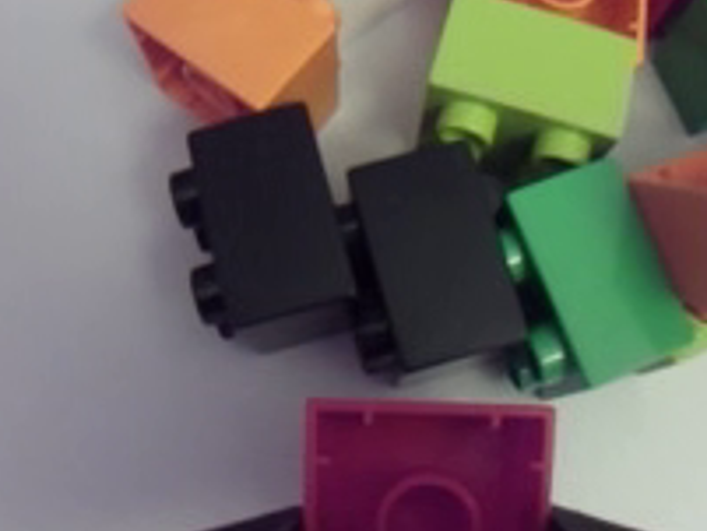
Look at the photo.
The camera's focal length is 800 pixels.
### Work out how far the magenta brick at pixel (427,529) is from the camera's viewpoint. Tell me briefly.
Close to 9.9 cm.

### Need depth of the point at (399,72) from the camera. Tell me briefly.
Depth: 15.6 cm.

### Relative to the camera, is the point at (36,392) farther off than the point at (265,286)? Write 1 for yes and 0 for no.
1

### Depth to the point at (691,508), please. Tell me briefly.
Roughly 13.6 cm.

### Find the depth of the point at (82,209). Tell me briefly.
The point at (82,209) sits about 15.0 cm away.

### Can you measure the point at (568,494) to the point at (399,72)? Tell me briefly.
Straight line: 8.7 cm.

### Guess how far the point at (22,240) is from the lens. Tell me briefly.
That's 14.9 cm.

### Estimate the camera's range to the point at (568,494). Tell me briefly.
13.7 cm from the camera.

